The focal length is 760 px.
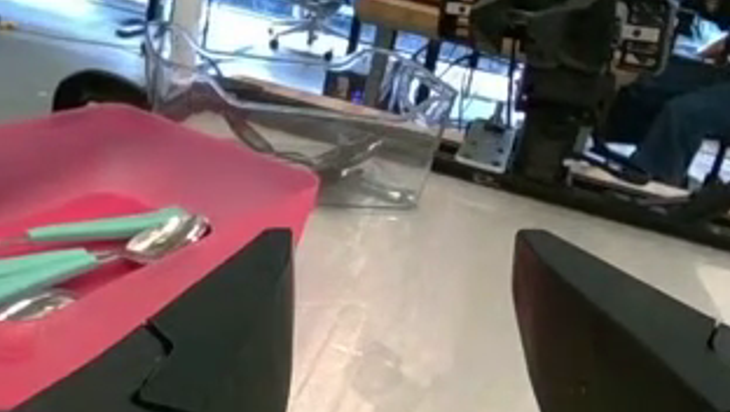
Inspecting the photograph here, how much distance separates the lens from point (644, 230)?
73.6cm

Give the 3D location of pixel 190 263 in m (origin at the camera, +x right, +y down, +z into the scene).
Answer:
(-0.090, 0.029, 0.393)

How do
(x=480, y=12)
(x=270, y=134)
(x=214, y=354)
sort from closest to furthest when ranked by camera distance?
(x=214, y=354)
(x=480, y=12)
(x=270, y=134)

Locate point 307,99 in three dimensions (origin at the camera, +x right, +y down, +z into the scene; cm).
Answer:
(-6.6, -12.2, 85.6)

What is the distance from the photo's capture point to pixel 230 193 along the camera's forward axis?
0.521m

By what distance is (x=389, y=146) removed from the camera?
0.706 m

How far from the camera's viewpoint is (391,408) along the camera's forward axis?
1.344ft

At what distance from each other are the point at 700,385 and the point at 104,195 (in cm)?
53.0

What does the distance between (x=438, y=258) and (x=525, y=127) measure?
235mm

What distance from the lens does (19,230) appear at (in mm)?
481

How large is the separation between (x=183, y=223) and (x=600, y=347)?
0.440 m

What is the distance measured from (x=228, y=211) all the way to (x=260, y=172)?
0.039 metres

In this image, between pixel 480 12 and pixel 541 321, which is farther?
pixel 480 12

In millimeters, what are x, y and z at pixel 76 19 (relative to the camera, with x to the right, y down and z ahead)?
(-1605, -1030, 4057)

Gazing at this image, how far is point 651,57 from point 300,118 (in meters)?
0.300

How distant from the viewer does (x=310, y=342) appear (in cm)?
44.7

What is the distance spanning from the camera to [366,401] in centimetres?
40.9

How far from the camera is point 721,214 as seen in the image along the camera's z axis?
2.435 ft

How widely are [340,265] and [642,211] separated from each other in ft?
1.150

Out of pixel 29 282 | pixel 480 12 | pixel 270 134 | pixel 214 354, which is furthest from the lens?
pixel 270 134

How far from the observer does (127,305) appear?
0.353 meters

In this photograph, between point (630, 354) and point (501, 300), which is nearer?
point (630, 354)

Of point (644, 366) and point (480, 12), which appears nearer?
point (644, 366)
